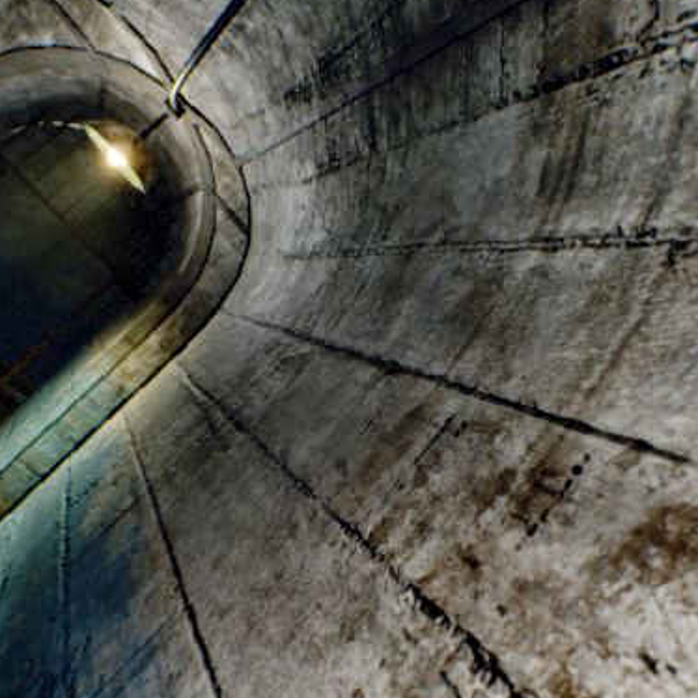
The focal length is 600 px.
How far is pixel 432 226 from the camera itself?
1586 millimetres

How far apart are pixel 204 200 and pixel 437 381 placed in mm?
3762

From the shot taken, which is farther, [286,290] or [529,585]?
[286,290]

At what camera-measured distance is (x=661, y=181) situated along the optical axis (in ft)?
3.18

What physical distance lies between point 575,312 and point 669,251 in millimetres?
166

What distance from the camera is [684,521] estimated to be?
0.62m

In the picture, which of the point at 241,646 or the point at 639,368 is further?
the point at 241,646

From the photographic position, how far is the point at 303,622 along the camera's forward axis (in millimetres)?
912

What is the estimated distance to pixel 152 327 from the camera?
480 centimetres

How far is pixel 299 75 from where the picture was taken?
8.01ft

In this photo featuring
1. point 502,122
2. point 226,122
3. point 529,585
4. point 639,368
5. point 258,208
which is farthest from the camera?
point 226,122

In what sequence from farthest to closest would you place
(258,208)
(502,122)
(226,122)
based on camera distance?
(226,122)
(258,208)
(502,122)

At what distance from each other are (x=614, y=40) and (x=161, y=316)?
4.19 meters

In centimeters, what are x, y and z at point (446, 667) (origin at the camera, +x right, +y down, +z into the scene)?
(12, 39, 68)

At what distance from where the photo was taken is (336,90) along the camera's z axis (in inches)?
87.2

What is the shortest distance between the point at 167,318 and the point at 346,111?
10.0 ft

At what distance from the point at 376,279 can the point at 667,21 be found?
91 centimetres

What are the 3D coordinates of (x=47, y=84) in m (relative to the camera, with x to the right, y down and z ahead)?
(-2.11, -1.81, 4.68)

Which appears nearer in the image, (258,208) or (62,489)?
(62,489)

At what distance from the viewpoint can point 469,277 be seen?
133 cm

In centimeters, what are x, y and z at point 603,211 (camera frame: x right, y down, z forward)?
(44, -23, 106)

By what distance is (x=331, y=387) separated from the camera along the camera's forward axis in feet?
5.00

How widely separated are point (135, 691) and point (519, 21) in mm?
1542
